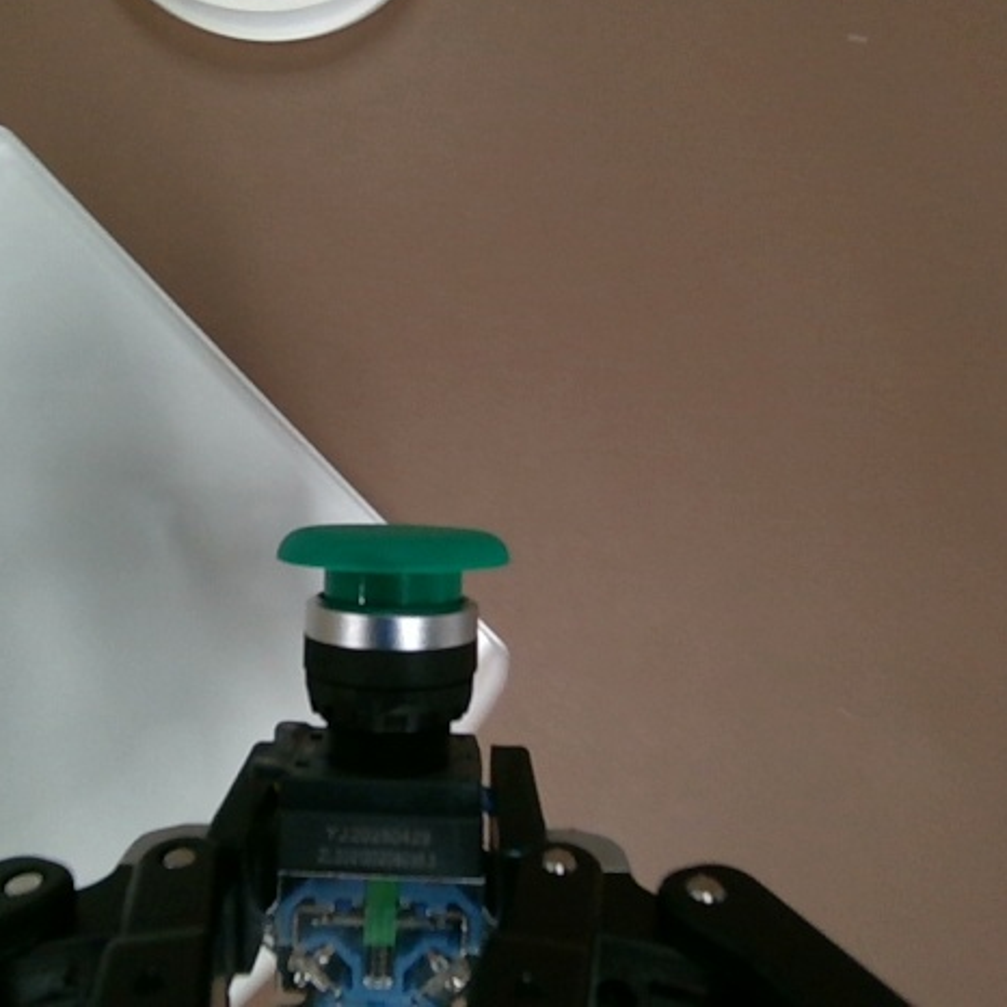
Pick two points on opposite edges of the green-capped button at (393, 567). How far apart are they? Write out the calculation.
True span ~ 1.4 cm
Endpoints: (393, 526), (393, 612)
Apparent span = 612 - 526 = 86 px
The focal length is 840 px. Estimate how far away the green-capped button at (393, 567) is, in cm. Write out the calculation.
Depth = focal length * true span / apparent span = 840 * 1.4 / 86 = 13.7 cm
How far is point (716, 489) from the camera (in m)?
0.386
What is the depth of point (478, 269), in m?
0.379
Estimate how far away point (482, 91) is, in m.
0.383
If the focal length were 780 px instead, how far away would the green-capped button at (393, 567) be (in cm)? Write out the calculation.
Depth = focal length * true span / apparent span = 780 * 1.4 / 86 = 12.7 cm
